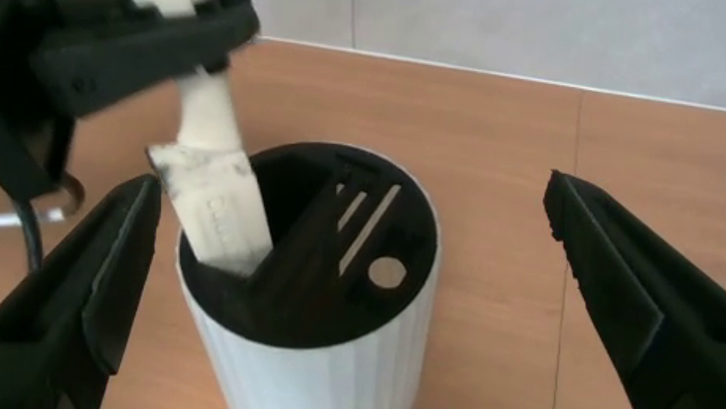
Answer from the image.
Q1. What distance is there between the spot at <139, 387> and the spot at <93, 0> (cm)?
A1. 33.6 centimetres

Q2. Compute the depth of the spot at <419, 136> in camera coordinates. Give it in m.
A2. 0.655 metres

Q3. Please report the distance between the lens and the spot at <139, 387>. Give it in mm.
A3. 422 millimetres

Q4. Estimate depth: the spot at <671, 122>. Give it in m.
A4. 0.633 metres

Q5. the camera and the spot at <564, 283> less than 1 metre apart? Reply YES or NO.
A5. YES

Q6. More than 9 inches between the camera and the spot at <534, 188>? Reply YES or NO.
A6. YES

